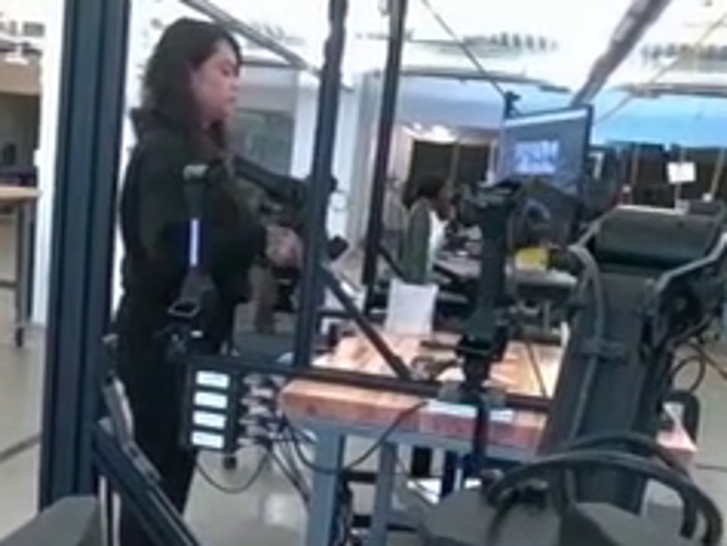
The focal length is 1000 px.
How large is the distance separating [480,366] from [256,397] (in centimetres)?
46.0

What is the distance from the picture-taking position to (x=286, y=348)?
7.057 ft

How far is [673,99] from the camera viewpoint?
5268 mm

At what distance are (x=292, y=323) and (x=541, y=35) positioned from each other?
308.0cm

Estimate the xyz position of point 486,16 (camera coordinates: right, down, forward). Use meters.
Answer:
(0.552, -1.180, 4.870)

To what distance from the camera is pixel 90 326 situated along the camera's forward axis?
668mm

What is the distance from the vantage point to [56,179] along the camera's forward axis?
66.9 cm

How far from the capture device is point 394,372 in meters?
2.123

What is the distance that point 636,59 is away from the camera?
16.861 feet

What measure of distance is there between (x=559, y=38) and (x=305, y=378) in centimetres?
331.8

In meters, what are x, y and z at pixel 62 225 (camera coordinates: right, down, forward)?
(-0.205, -0.032, 0.665)

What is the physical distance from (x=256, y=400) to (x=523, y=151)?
1505 millimetres

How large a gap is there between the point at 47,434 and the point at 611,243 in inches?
15.64

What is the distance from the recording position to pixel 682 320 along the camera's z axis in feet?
1.992

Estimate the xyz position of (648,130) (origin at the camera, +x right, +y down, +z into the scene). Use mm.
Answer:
(1408, -698, 5266)

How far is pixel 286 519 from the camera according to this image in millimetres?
3311

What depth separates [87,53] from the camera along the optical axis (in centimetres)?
65.2

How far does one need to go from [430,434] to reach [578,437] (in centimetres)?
131.8
